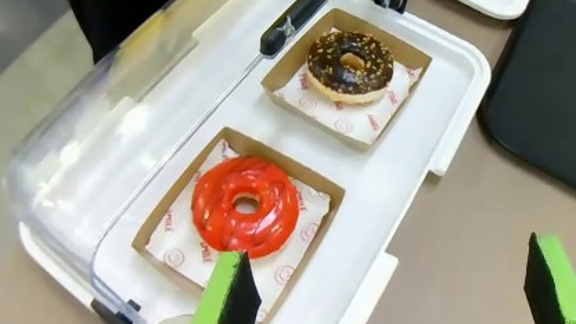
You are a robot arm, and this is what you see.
Please say whether the red-glazed donut near x=258, y=234 appears left or right of the chocolate donut near x=349, y=65 in the photo.
A: left
B: right
A
Tell me whether the red-glazed donut near x=258, y=234 needs to go down or up in the image to reach the chocolate donut near x=349, y=65.
A: up
B: down
A
In this gripper camera view, is the chocolate donut near x=349, y=65 narrow enough to fit between fingers that open to 200mm?
A: Yes
B: No
A
